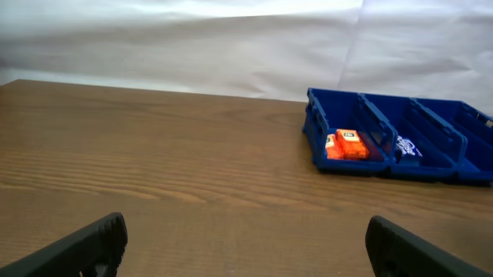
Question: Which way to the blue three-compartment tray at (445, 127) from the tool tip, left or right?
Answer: Right.

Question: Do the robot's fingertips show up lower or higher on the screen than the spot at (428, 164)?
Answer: Lower.

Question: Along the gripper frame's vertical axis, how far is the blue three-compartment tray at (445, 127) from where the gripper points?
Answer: Down: 7.9 centimetres.

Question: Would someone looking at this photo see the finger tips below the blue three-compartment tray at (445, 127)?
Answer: Yes.

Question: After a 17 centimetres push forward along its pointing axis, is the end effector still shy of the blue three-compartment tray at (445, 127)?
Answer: Yes.

